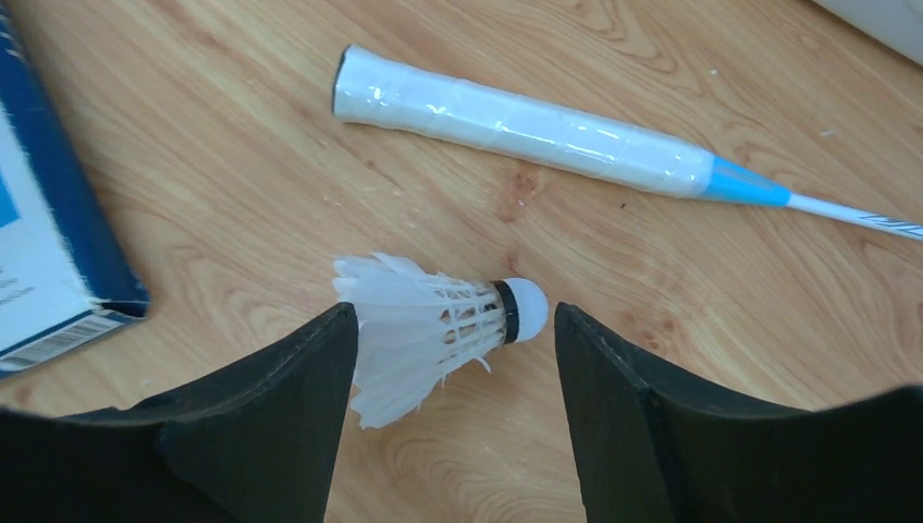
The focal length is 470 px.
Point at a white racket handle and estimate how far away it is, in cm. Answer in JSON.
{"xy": [524, 124], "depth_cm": 19.4}
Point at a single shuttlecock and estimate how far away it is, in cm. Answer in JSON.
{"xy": [435, 328], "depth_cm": 15.9}
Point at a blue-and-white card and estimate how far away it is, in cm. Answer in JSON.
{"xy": [44, 241], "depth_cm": 16.4}
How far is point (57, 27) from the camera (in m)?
0.205
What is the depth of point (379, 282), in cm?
15.6
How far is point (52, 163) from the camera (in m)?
0.176
